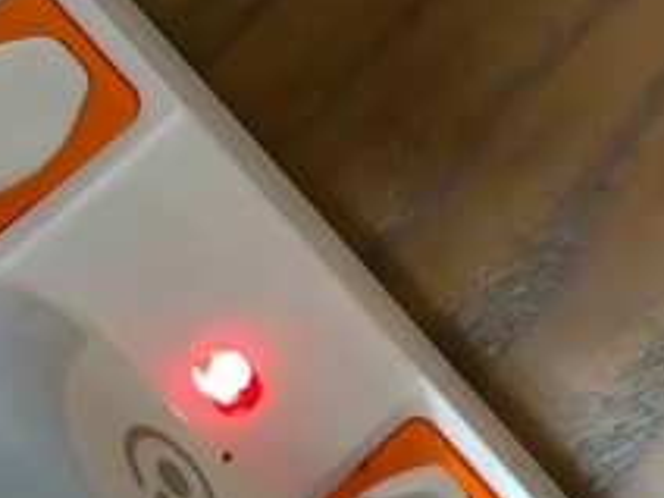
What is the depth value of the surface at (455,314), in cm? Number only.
11.9

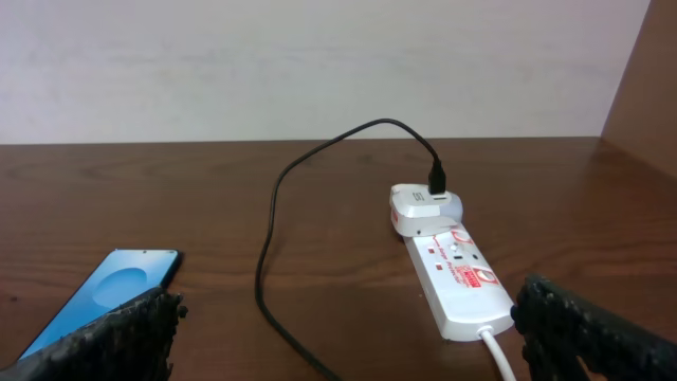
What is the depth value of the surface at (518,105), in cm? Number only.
61.4

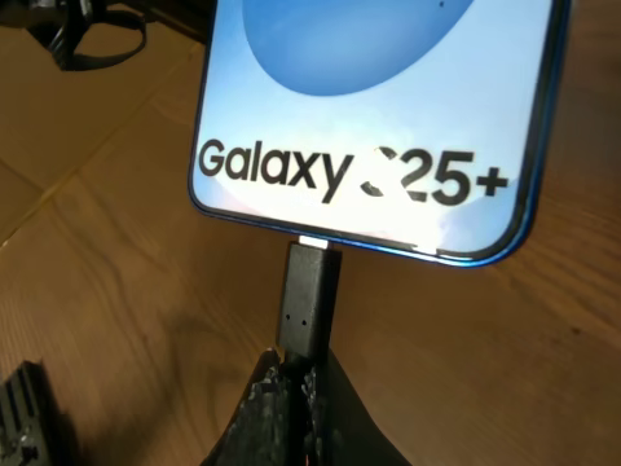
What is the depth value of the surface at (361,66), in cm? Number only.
8.4

